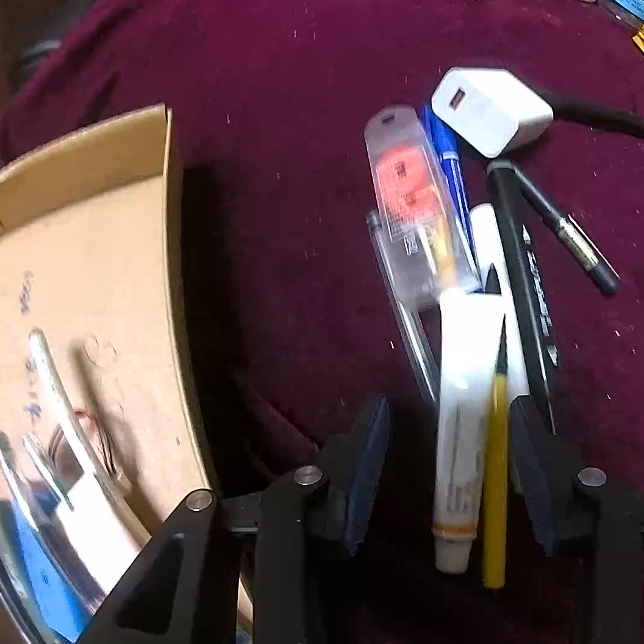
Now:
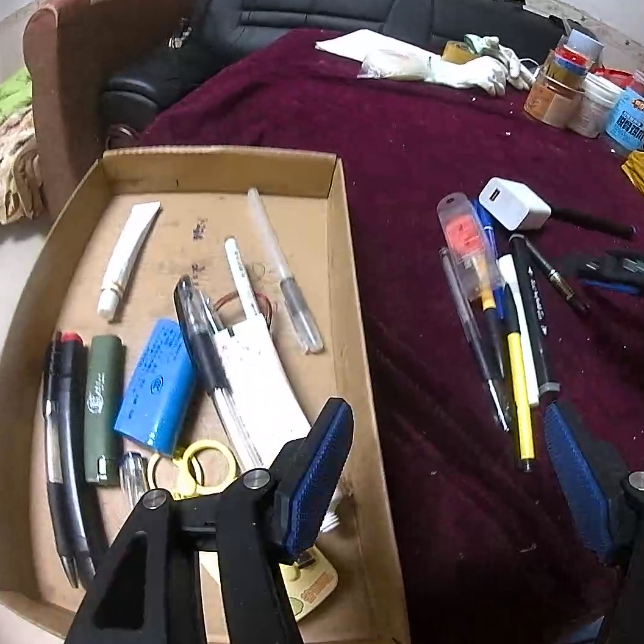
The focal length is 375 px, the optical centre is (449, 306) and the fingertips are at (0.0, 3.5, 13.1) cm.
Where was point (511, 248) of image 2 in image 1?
[490, 190]
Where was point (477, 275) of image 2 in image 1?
[429, 265]
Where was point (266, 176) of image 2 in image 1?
[82, 175]
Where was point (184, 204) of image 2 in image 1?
[10, 253]
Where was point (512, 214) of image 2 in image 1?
[490, 135]
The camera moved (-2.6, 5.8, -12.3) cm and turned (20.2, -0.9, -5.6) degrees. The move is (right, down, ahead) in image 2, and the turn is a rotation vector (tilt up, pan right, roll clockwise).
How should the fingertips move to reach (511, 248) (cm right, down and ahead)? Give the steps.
Match in image 1: (490, 190)
Lens distortion: small
Corrected for the turn = (490, 190) rotated by (-20.2, 0.9, 5.6) degrees = (499, 330)
Disparity in y = 330 - 248 = 82 px
Pixels from centre = 330 - 306 = 24 px
Depth = (focal length * move down - pixels from centre * move ahead) / disparity = (375 * 5.8 - 24 * (-12.3)) / 82 = (2175 - (-295.2)) / 82 = 2470.2 / 82 = 30.1 cm
Right of the camera ~ 5.1 cm
Down from the camera ~ -4.8 cm
Offset = (right, down, depth) - fingertips = (5.1, -4.8, 30.1) - (0.0, 3.5, 13.1) = (5.1, -8.3, 17.0) cm
Between the fingers? no
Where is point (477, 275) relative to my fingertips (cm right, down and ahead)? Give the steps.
Match in image 1: (429, 265)
Lens distortion: small
Corrected for the turn = (429, 265) rotated by (-20.2, 0.9, 5.6) degrees = (432, 397)
Disparity in y = 397 - 275 = 122 px
Pixels from centre = 397 - 306 = 91 px
Depth = (focal length * move down - pixels from centre * move ahead) / disparity = (375 * 5.8 - 91 * (-12.3)) / 122 = (2175 - (-1119.3)) / 122 = 3294.3 / 122 = 27.0 cm
Right of the camera = (x - centre x) * depth / focal length = (477 - 449) * 27.0 / 375 = 2.0 cm
Down from the camera = (y - centre y) * depth / focal length = (275 - 306) * 27.0 / 375 = -2.2 cm
Offset = (right, down, depth) - fingertips = (2.0, -2.2, 27.0) - (0.0, 3.5, 13.1) = (2.0, -5.7, 13.9) cm
Between the fingers? no
